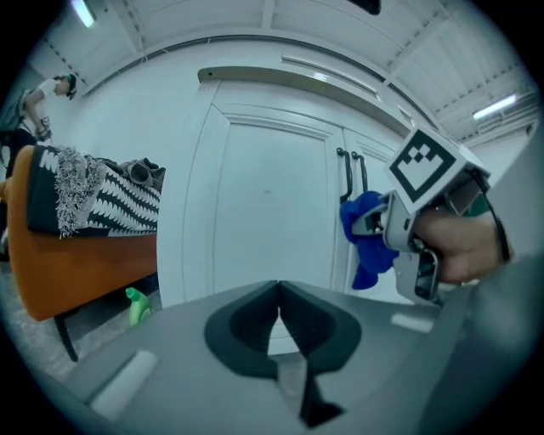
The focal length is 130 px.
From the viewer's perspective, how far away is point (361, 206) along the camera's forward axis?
175mm

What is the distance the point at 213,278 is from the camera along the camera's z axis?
0.182 metres

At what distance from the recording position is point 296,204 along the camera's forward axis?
0.694 feet

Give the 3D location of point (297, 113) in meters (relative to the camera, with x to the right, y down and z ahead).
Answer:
(0.049, -0.217, 0.223)

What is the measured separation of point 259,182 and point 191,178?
113mm

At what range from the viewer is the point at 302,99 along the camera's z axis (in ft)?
0.745

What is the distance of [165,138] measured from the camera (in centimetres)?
17.7

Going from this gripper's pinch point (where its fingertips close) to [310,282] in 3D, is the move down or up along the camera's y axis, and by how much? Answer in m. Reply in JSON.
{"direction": "down", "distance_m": 0.061}

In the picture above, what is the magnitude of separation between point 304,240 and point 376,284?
220 mm

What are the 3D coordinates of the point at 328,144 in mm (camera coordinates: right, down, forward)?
(112, -149, 231)

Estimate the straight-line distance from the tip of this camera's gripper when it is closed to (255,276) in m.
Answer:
0.100

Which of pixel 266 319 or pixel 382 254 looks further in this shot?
pixel 382 254

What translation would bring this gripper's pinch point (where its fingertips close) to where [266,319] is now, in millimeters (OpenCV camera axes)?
(-14, 26, -26)

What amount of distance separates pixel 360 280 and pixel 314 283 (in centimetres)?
9.4

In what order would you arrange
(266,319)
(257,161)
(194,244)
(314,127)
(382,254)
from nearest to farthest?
(266,319)
(382,254)
(194,244)
(257,161)
(314,127)

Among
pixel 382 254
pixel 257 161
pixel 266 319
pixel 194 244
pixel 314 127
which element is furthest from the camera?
pixel 314 127

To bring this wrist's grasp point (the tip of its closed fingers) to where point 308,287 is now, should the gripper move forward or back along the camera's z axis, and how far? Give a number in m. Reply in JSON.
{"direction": "back", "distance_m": 0.021}

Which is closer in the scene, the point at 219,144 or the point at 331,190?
the point at 219,144

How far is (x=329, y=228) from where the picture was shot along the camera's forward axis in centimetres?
21.7

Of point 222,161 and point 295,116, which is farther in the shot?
point 295,116

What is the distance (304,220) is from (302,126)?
19.0 centimetres

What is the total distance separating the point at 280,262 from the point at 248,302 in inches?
5.40

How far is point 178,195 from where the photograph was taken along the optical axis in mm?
178

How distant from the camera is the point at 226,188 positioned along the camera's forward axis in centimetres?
19.5

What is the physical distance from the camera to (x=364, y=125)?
9.97 inches

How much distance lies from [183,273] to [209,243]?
69mm

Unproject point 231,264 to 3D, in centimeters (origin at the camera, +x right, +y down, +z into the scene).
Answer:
(-6.6, 7.5, 18.9)
